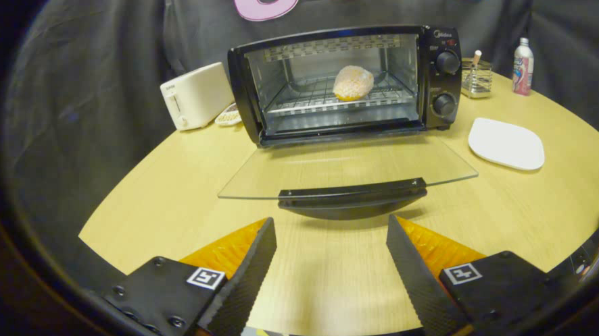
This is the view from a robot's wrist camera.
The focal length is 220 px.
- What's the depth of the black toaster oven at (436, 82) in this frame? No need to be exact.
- 11in
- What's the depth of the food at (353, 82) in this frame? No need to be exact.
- 12in
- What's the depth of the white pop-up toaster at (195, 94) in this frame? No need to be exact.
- 19in
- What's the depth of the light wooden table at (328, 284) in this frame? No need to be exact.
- 6in
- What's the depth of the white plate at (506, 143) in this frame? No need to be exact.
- 11in
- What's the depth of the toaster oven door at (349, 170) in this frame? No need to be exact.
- 12in
